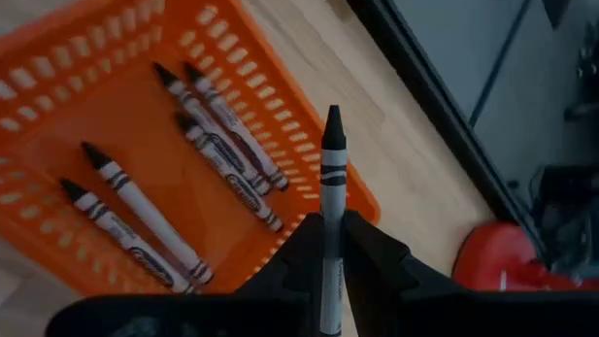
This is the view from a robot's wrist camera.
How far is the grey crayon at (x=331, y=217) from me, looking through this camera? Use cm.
From the viewpoint of this photo, the grey crayon at (x=331, y=217) is 9.7cm away.
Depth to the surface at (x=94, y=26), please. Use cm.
Seen from the camera, the surface at (x=94, y=26) lies at a depth of 11.0cm.
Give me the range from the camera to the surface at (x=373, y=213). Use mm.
Measured from the camera, the surface at (x=373, y=213) is 172mm away.
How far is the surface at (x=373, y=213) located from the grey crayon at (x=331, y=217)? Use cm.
distance from the surface at (x=373, y=213) to the grey crayon at (x=331, y=217) is roughly 8.1cm
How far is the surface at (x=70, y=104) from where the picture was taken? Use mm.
From the lens, the surface at (x=70, y=104) is about 142mm away.
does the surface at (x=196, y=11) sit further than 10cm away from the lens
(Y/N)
Y
